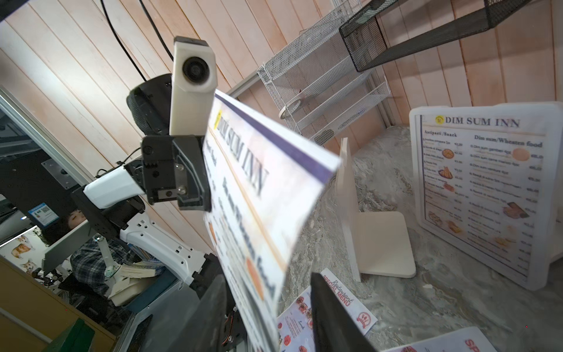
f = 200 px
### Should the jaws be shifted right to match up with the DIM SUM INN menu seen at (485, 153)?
Yep

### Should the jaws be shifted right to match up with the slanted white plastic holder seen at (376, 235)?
Yep

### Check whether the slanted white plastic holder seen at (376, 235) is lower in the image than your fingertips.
Nope

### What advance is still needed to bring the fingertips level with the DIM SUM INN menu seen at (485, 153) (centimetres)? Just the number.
17.1

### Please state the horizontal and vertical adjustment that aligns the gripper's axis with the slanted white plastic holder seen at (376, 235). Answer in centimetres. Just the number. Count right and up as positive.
(23.2, -21.9)

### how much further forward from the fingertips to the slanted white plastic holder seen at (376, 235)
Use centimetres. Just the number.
27.0

